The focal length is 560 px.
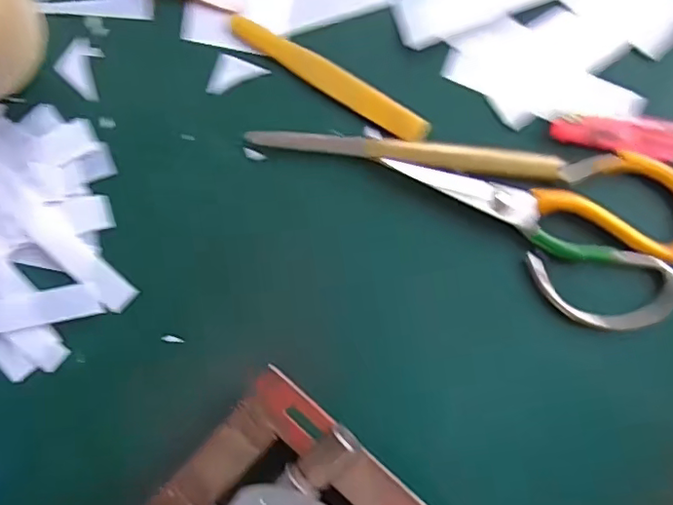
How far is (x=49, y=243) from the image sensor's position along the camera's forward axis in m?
0.361

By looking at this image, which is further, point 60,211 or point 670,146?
point 60,211

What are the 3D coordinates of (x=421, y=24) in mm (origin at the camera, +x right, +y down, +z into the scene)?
(50, -131, 342)

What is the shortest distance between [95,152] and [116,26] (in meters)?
0.076

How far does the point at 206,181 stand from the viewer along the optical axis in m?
0.358

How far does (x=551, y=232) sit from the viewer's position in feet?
1.080

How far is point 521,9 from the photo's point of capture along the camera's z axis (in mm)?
337

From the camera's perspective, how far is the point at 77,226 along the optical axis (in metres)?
0.361

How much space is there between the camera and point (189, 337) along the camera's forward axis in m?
0.362

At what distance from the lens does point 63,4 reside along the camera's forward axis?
1.194 ft

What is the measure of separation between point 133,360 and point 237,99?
7.00 inches

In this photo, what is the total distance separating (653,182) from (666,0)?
10.2 centimetres

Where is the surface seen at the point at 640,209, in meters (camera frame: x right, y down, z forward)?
(0.182, -0.025, 0.329)

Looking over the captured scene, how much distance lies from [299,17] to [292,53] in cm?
2.3

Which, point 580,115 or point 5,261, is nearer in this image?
point 580,115

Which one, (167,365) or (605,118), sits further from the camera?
(167,365)

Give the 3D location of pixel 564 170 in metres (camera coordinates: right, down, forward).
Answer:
(0.135, -0.047, 0.330)

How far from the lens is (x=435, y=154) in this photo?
338 millimetres

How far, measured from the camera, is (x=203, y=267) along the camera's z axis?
0.358m

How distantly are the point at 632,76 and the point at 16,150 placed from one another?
1.234 ft

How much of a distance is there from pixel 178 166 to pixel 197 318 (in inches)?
3.74
